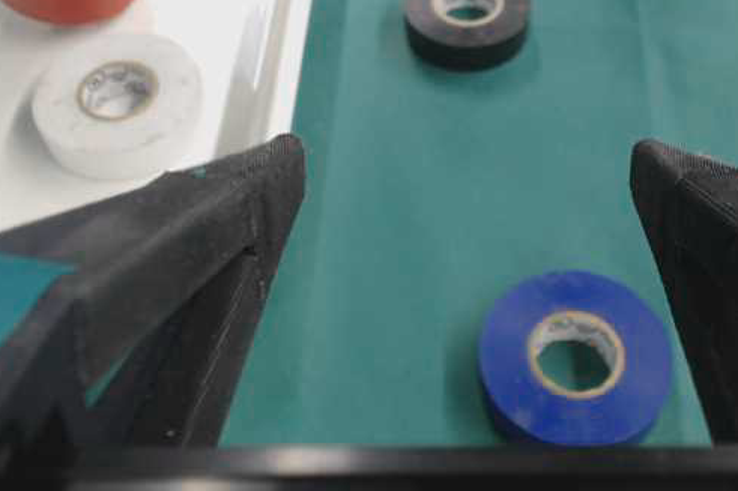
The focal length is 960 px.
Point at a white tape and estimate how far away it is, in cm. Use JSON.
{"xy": [117, 104], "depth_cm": 45.1}
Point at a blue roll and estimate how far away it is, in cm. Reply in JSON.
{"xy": [582, 307], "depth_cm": 38.3}
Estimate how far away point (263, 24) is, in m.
0.51
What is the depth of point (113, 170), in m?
0.43
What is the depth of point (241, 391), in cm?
37.4
